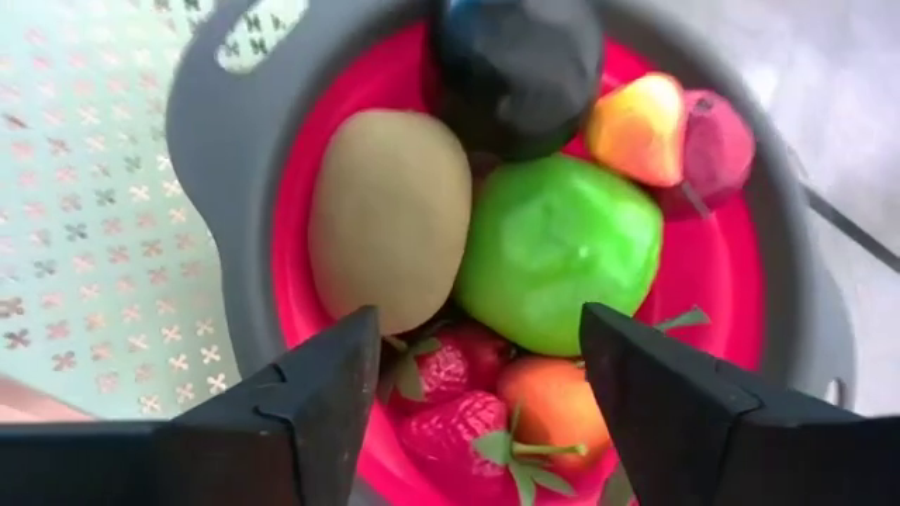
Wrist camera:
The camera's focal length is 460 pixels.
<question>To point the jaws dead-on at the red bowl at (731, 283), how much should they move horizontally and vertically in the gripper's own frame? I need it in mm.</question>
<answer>right 105 mm / down 22 mm</answer>
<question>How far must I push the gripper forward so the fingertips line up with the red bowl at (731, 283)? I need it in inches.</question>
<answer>about 2.9 in</answer>
